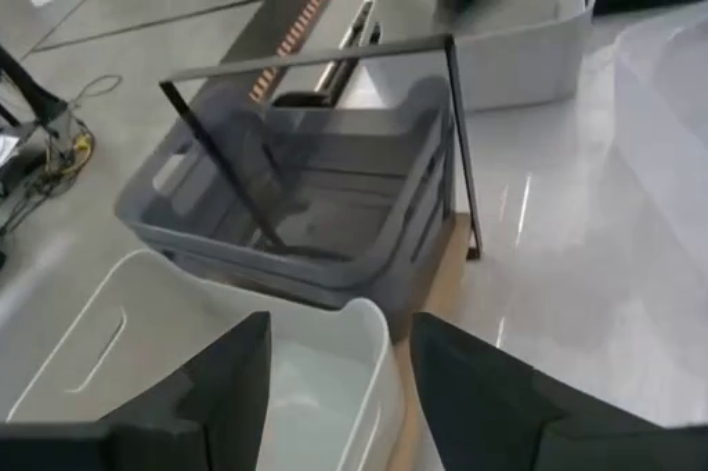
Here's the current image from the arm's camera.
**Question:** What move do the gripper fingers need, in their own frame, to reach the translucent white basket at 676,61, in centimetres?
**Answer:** 26.4 centimeters to the right, 7.7 centimeters up, 25.8 centimeters forward.

